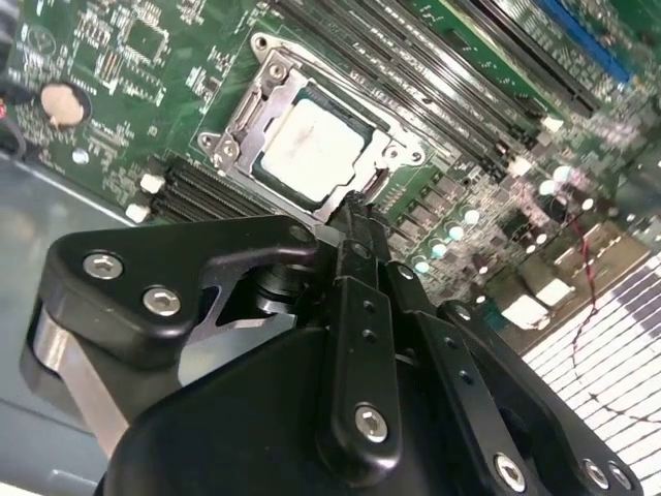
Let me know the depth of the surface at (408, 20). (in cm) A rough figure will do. The depth is 18 cm.
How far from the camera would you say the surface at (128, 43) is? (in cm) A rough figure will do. Somewhere near 19 cm.
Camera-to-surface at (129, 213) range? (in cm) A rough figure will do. It's about 21 cm away.
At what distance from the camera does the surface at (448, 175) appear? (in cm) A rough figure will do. Estimated at 22 cm.
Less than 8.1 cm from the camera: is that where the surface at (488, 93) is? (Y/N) N.
